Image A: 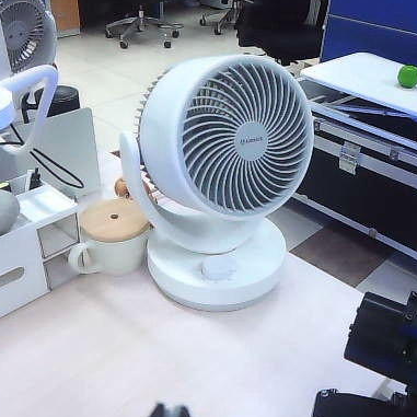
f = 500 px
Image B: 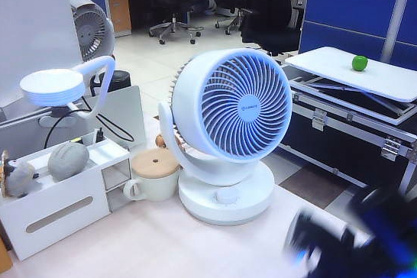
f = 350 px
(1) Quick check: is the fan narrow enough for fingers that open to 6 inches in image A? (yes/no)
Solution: No.
